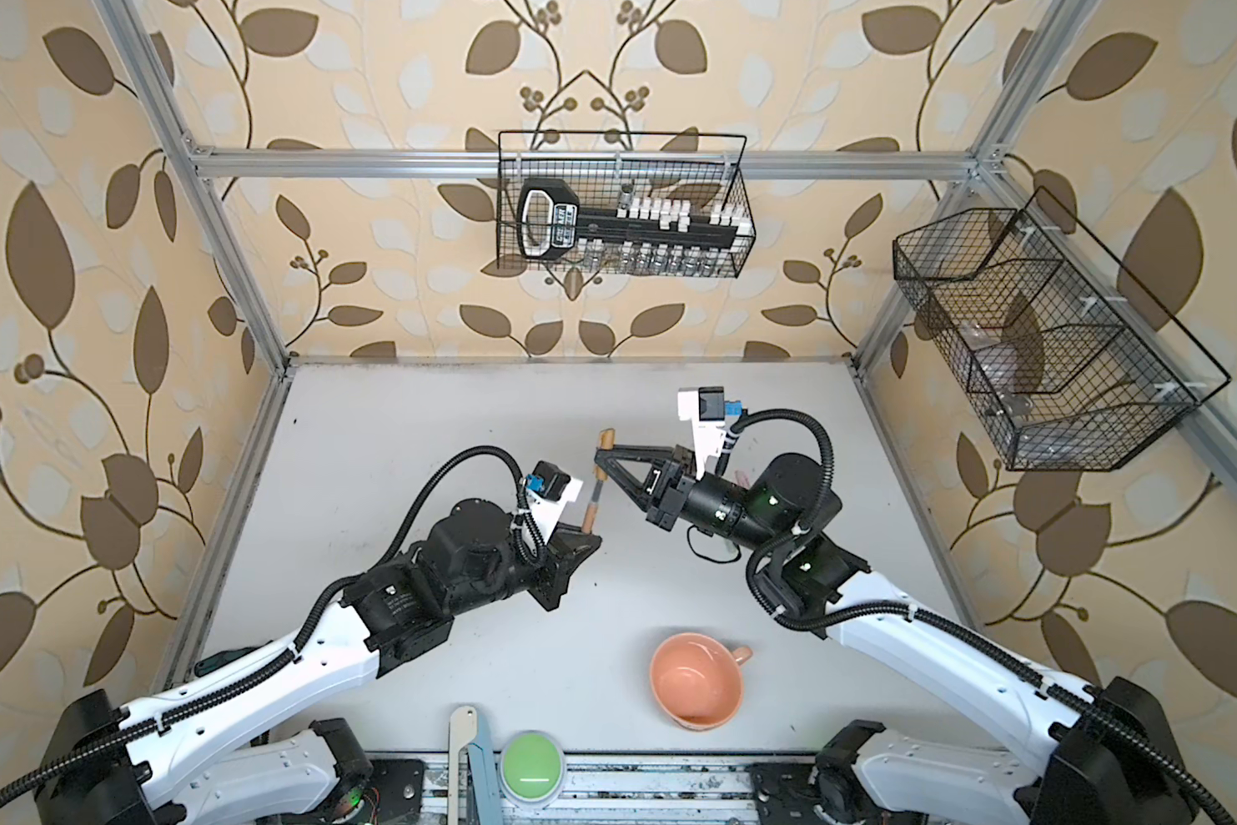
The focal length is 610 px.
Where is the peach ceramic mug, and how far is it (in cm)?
(697, 680), 83.3 cm
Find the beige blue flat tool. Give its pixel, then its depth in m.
(470, 734), 0.765 m
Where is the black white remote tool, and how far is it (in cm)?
(551, 223), 85.3 cm
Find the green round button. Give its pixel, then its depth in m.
(534, 767), 0.750 m
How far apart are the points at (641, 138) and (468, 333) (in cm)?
48.2
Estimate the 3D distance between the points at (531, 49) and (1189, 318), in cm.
81.3
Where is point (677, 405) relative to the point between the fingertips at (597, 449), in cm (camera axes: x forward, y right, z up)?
-4.8, 7.5, 4.6
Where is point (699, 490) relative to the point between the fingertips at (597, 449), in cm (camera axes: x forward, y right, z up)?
-4.6, 9.8, -3.9
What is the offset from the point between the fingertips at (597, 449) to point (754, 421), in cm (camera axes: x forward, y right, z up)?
-7.0, 14.5, 3.0
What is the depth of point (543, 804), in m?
0.736
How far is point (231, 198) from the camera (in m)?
0.998
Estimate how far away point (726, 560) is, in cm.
67.0
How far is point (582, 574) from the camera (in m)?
0.691
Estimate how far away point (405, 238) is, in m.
1.045
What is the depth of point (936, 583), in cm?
93.4
